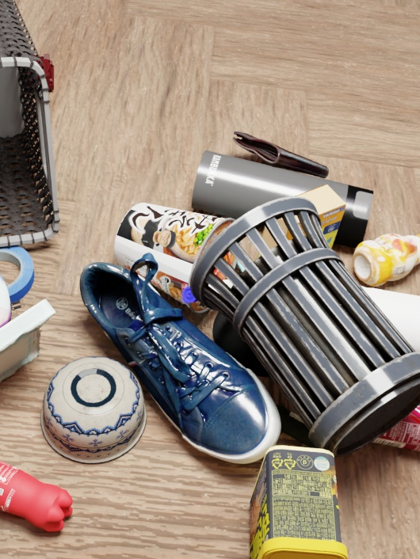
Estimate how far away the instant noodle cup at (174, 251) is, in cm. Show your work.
Opposite edges: (134, 205), (207, 310)
True span parallel to the image plane ~ 15.9 cm
Span in the image = sqrt((207 - 134)**2 + (310 - 205)**2) = 128 px
Focal length ~ 730 px
Distance = focal length * true span / span in the image = 730 * 15.9 / 128 = 90.7 cm
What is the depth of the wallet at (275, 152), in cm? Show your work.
Opposite edges: (233, 138), (326, 177)
True span parallel to the image plane ~ 14.5 cm
Span in the image = sqrt((326 - 233)**2 + (177 - 138)**2) = 101 px
Distance = focal length * true span / span in the image = 730 * 14.5 / 101 = 104.8 cm
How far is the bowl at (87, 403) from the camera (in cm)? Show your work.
Opposite edges: (93, 356), (93, 463)
True span parallel to the image plane ~ 11.5 cm
Span in the image = 463 - 356 = 107 px
Distance = focal length * true span / span in the image = 730 * 11.5 / 107 = 78.5 cm
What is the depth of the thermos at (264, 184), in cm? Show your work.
Opposite edges: (195, 179), (368, 220)
True span parallel to the image plane ~ 24.5 cm
Span in the image = sqrt((368 - 195)**2 + (220 - 179)**2) = 178 px
Distance = focal length * true span / span in the image = 730 * 24.5 / 178 = 100.5 cm
